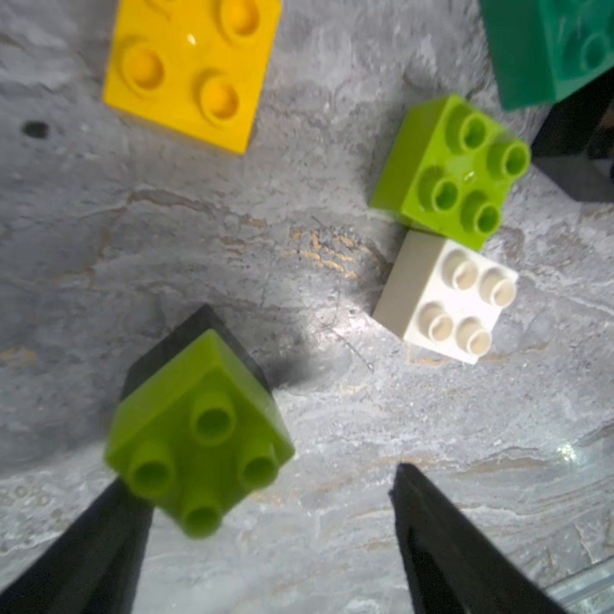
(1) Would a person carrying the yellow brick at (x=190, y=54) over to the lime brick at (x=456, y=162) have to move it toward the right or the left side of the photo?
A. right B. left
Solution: A.
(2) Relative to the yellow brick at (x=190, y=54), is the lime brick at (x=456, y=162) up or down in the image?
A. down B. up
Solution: A.
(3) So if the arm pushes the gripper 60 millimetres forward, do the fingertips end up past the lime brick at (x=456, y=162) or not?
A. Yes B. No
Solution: A.
